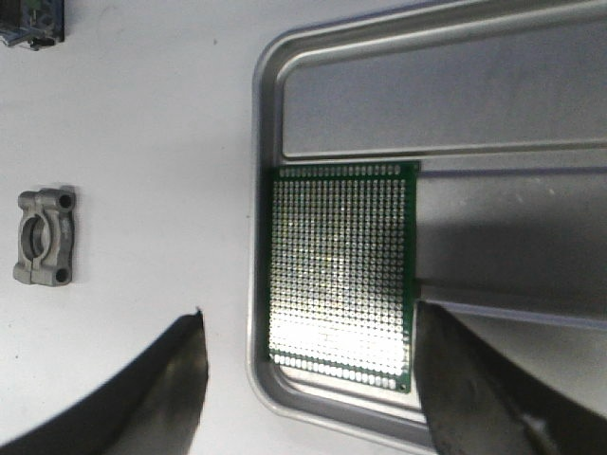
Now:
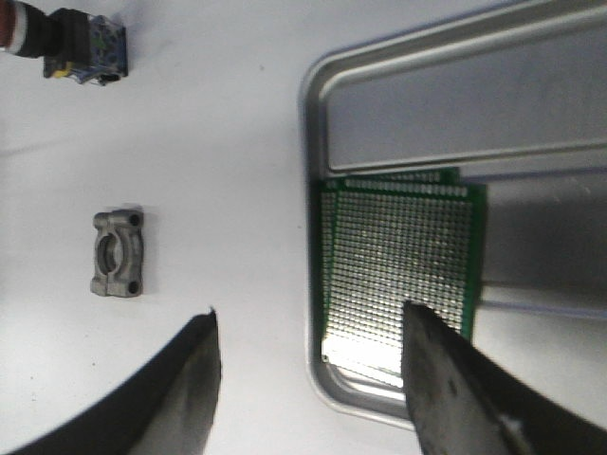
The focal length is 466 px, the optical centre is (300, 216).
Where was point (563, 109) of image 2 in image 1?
[530, 106]
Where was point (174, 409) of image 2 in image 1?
on the gripper
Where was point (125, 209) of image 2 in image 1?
[55, 189]
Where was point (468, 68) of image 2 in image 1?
[435, 57]
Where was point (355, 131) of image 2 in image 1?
[313, 116]
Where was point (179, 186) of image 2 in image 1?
[118, 166]
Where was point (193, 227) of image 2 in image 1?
[132, 212]
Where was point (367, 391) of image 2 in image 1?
[311, 393]
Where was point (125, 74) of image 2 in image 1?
[61, 39]
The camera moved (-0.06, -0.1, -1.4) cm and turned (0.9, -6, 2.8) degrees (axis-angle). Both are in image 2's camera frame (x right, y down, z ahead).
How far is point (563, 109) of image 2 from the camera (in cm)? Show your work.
Match in image 1: (530, 106)
Lens distortion: small
Without the rotation = (530, 106) rotated by (-0.9, 6, -2.8) degrees = (587, 94)
Parallax in x = 587 − 563 = 24 px
Pixels from centre = 587 − 300 = 287 px
Depth = (focal length × move right − pixels from centre × move ahead) / parallax = (466 × (-0.06) − 287 × (-1.4)) / 24 = (-27.96 − (-401.8)) / 24 = 373.84 / 24 = 15.6 cm
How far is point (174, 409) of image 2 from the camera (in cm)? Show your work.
Match in image 1: it moves with the camera, so can't triangulate
Estimated depth ≈ 8.2 cm
